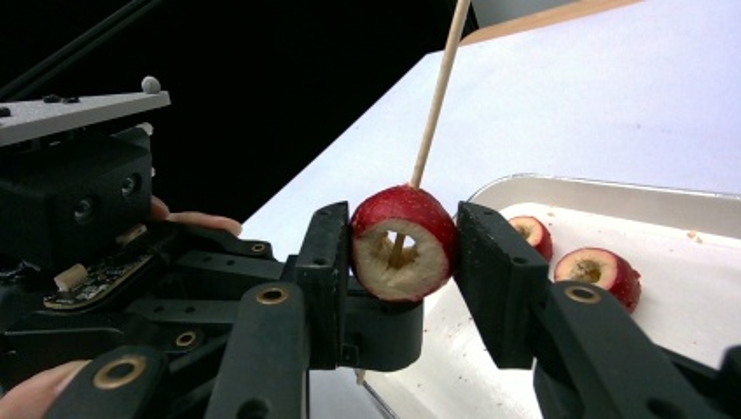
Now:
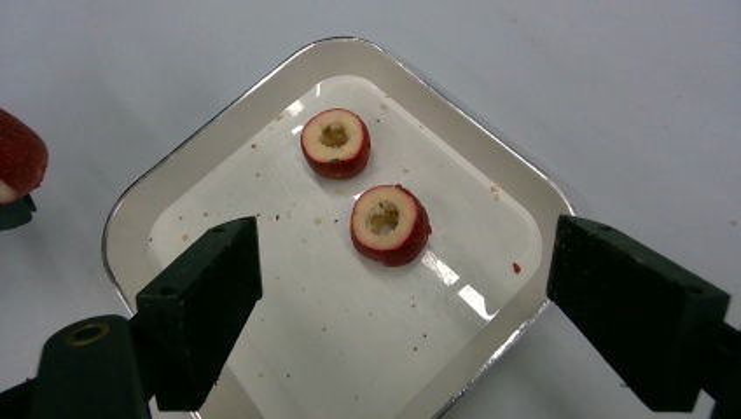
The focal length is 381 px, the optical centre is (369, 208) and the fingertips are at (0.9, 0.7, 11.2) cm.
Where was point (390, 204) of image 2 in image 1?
[587, 262]
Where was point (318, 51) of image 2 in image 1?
[486, 194]
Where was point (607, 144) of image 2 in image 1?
out of view
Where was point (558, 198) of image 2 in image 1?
out of view
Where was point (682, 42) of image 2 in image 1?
out of view
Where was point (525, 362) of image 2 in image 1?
out of view
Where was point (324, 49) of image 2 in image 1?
[489, 192]
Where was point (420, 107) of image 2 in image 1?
[583, 199]
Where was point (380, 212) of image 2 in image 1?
[580, 272]
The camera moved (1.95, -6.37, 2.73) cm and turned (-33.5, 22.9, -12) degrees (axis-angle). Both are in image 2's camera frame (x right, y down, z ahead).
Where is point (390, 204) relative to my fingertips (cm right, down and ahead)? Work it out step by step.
Same point in image 1: (587, 262)
Lens distortion: small
Without the rotation = (587, 262) rotated by (33.5, -22.9, 12) degrees = (429, 62)
Disparity in y = 62 − 204 = -142 px
Pixels from centre = 62 − 208 = -146 px
Depth = (focal length × move down − pixels from centre × move ahead) ÷ disparity = (381 × (-6.37) − (-146) × 2.73) ÷ (-142) = (-2426.97 − (-398.58)) ÷ (-142) = -2028.39 ÷ (-142) = 14.3 cm
Right of the camera = (x − centre x) × depth ÷ focal length = (390 − 369) × 14.3 ÷ 381 = 0.8 cm
Down from the camera = (y − centre y) × depth ÷ focal length = (204 − 208) × 14.3 ÷ 381 = -0.2 cm
From the fingertips = (right, down, depth) − fingertips = (0.8, -0.2, 14.3) − (0.9, 0.7, 11.2) = (-0.1, -0.9, 3.1) cm
Between the fingers? no
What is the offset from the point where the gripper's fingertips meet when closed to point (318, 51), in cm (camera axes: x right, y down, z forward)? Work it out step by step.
Same point in image 1: (486, 194)
Lens distortion: small
Without the rotation = (486, 194) rotated by (33.5, -22.9, 12) degrees = (361, -45)
Disparity in y = -45 − 51 = -96 px
Pixels from centre = -45 − 208 = -253 px
Depth = (focal length × move down − pixels from centre × move ahead) ÷ disparity = (381 × (-6.37) − (-253) × 2.73) ÷ (-96) = (-2426.97 − (-690.69)) ÷ (-96) = -1736.28 ÷ (-96) = 18.1 cm
Right of the camera = (x − centre x) × depth ÷ focal length = (318 − 369) × 18.1 ÷ 381 = -2.4 cm
Down from the camera = (y − centre y) × depth ÷ focal length = (51 − 208) × 18.1 ÷ 381 = -7.5 cm
From the fingertips = (right, down, depth) − fingertips = (-2.4, -7.5, 18.1) − (0.9, 0.7, 11.2) = (-3.3, -8.2, 6.9) cm
Between the fingers? no
